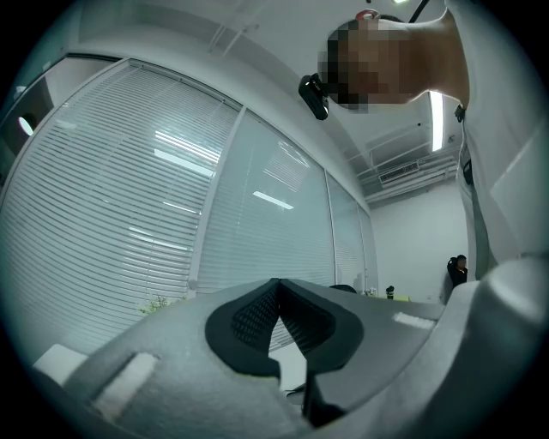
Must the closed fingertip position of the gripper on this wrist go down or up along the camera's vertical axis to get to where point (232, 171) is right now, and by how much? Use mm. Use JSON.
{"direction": "up", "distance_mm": 312}

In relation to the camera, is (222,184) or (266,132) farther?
(266,132)

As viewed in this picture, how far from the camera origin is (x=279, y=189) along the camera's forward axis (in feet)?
2.82

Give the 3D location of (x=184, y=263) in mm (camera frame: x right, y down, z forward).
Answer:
(-342, 171, 416)

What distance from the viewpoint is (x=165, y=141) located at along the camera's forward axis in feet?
1.49

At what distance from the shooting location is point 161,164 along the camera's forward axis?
1.414 ft

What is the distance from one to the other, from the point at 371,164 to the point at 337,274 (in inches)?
100.51

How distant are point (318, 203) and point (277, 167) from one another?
512 mm

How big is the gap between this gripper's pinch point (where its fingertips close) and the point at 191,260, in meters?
0.47

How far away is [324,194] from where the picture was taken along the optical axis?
1.29 metres

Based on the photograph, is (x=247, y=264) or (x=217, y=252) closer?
(x=217, y=252)

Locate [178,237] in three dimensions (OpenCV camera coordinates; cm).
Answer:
(-37.1, 7.5, 42.8)

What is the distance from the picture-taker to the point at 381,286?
2.08 metres

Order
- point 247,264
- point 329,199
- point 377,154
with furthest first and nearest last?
point 377,154 → point 329,199 → point 247,264

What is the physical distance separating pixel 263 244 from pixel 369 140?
2.76 m

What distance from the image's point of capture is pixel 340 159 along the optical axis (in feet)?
7.11

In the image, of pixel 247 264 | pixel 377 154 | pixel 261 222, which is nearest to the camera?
pixel 247 264

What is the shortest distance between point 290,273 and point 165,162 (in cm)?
86.7

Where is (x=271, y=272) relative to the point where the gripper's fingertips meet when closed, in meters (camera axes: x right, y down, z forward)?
(-0.029, 0.234, 0.548)

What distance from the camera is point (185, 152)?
1.686 ft

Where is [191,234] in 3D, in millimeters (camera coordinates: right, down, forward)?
(-334, 65, 463)

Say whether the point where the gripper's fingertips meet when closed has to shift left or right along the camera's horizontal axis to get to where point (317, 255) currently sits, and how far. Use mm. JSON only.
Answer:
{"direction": "right", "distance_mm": 318}

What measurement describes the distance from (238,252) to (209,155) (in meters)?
0.52

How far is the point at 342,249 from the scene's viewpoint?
4.104 feet

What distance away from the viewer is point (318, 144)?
1.59 metres

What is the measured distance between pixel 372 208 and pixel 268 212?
3243 mm

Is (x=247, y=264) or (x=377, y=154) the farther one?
(x=377, y=154)
